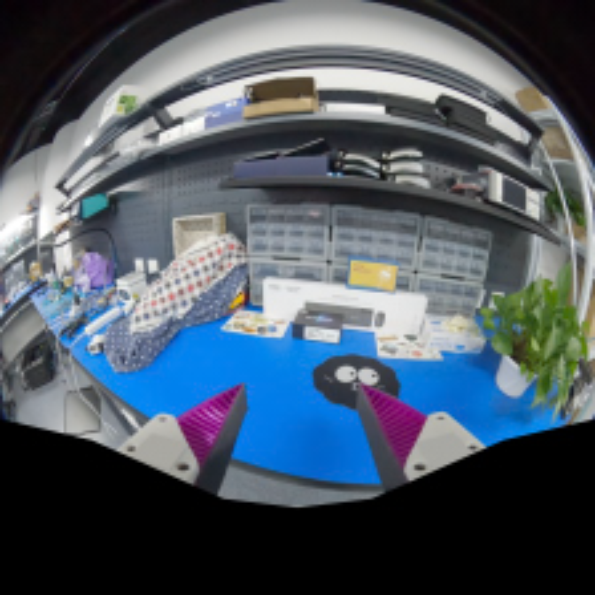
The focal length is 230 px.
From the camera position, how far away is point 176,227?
0.963 meters

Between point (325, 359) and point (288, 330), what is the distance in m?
0.184

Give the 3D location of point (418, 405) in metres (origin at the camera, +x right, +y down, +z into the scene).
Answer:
(0.271, 0.244, 0.430)

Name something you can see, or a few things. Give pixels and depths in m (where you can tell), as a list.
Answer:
- potted plant (540, 333)
- patterned bag (176, 288): 0.690 m
- white box (341, 320): 0.704 m
- blue mat (280, 405): 0.453 m
- mouse (357, 378)

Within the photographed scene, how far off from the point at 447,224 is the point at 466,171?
326 millimetres

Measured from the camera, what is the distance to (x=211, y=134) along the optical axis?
64.6cm

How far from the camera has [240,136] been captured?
75.2 centimetres

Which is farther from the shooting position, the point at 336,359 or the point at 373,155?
the point at 373,155

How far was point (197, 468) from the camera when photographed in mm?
62

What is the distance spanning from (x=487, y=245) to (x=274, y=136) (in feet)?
2.956

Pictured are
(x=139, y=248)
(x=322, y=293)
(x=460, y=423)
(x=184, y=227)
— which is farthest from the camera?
(x=139, y=248)

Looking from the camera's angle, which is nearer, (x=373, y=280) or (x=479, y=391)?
(x=479, y=391)

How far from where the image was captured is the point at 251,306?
0.901m

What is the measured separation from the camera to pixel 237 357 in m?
0.606

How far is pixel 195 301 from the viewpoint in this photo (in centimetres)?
73.4

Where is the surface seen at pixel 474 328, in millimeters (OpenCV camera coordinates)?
(587, 104, 602)

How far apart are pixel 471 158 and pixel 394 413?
100.9 centimetres

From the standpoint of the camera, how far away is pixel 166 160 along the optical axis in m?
0.929
